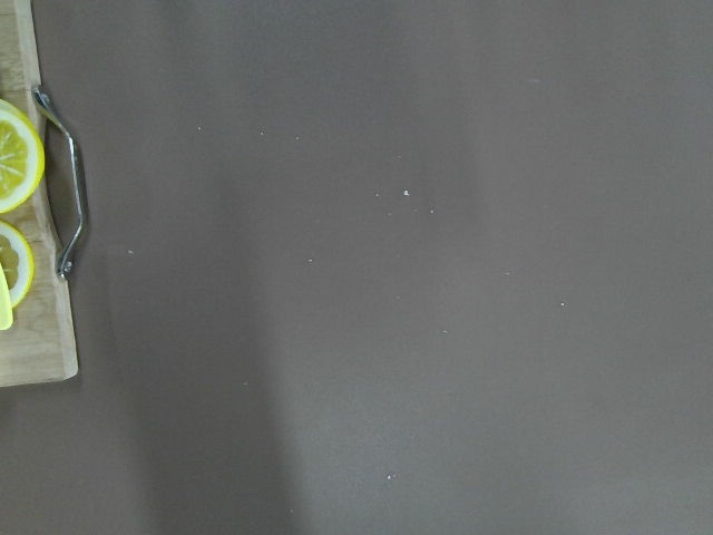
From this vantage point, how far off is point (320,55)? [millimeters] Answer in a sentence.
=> Point (320,55) appears at a camera distance of 322 mm.
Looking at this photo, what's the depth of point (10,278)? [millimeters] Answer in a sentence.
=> The depth at point (10,278) is 301 mm.
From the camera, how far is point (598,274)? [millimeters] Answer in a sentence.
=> The photo places point (598,274) at a depth of 330 mm.
